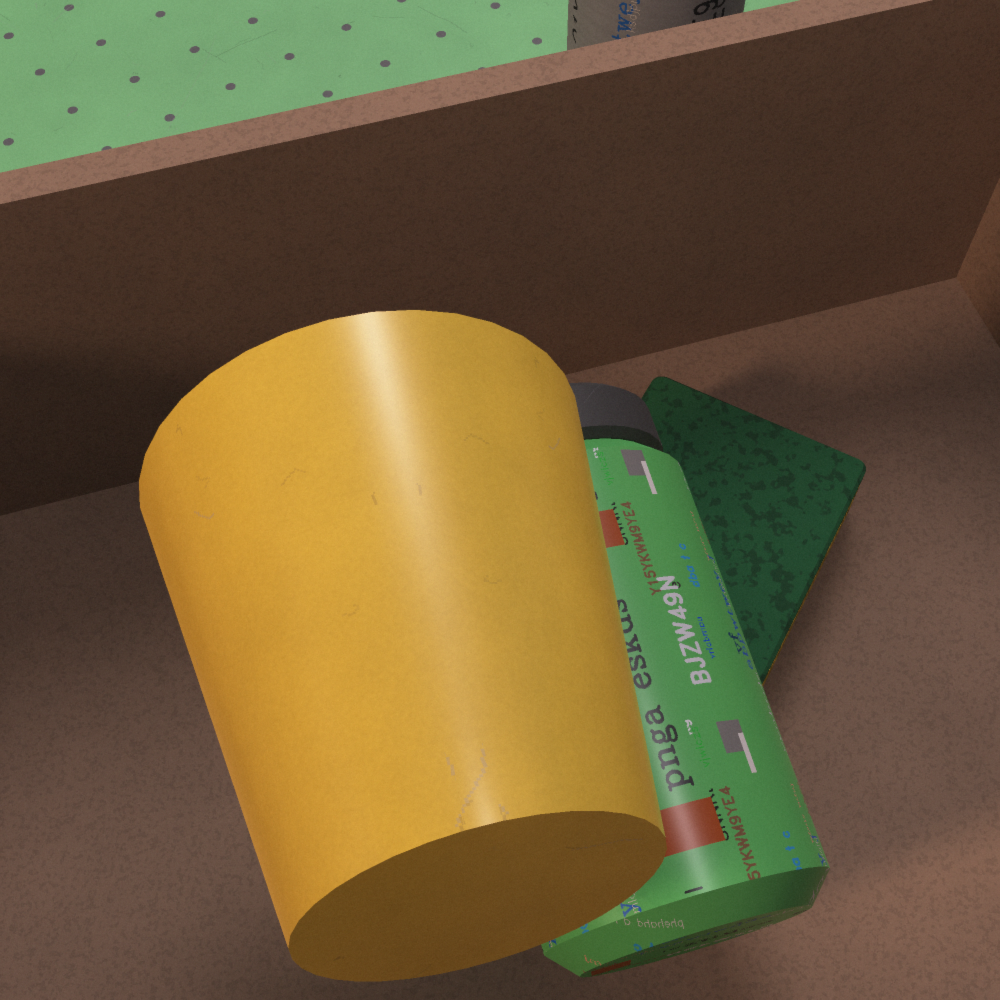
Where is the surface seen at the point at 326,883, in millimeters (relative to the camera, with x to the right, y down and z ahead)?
(-24, 54, 179)

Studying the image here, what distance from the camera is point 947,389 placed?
395 millimetres

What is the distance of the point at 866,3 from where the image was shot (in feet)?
1.02

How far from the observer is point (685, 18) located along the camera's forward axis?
36.3 cm

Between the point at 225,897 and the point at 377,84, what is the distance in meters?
0.30

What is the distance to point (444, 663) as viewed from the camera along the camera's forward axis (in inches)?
7.32

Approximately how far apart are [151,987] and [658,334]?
0.762 feet

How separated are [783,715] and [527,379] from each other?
0.16 meters

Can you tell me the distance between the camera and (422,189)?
31.6cm

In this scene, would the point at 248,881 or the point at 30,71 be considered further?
the point at 30,71

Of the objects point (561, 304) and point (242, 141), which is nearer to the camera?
point (242, 141)

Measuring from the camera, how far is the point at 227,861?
1.065ft

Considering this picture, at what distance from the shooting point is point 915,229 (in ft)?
1.27

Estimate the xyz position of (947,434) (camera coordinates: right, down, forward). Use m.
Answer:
(0.135, -0.020, 0.386)

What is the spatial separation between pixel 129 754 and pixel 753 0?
0.36 metres

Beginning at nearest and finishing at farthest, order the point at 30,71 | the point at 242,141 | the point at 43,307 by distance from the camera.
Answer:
the point at 242,141, the point at 43,307, the point at 30,71

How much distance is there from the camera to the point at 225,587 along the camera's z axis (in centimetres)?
20.4
